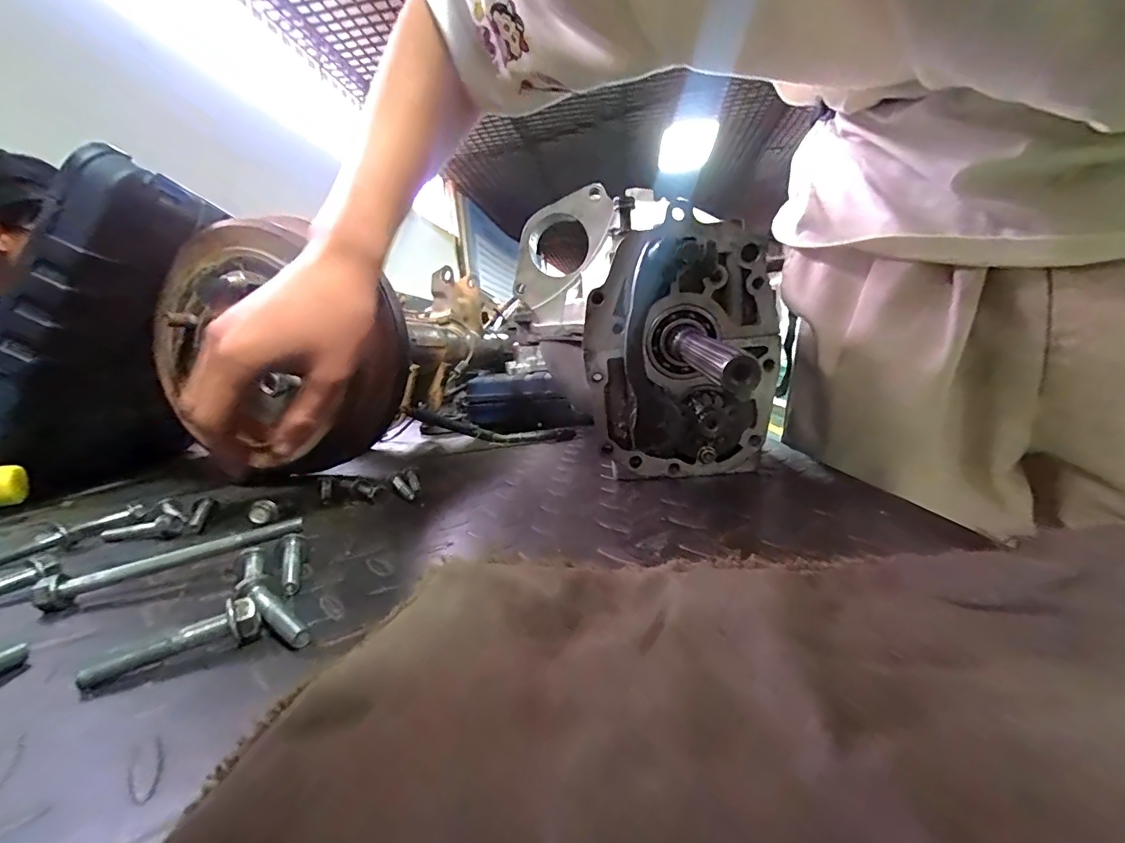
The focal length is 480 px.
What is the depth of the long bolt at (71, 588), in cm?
22.9
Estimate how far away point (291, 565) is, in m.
0.223
